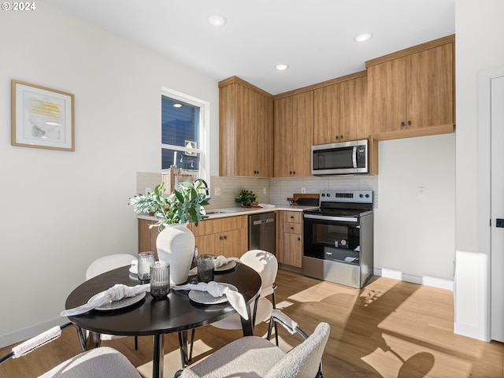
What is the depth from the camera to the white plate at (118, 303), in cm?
105.1
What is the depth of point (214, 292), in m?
1.112
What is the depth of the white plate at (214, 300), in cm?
110.8
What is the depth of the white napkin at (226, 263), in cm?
154.7
